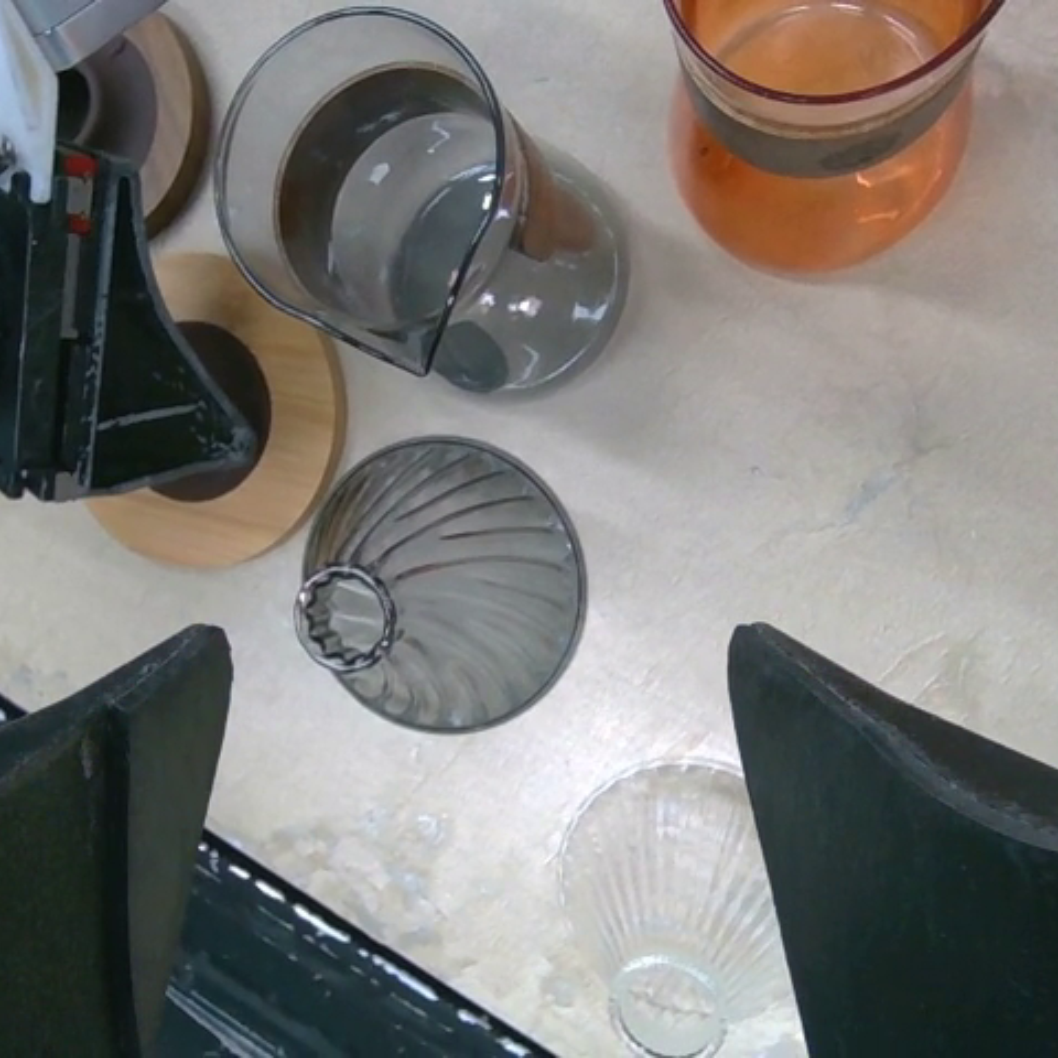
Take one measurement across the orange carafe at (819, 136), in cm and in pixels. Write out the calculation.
Real size ≈ 8.9 cm
Edge pixels: (671, 136), (966, 136)
Size in pixels = 966 − 671 = 295 px
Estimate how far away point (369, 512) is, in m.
0.357
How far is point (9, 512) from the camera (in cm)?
40.8
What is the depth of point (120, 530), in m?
0.381
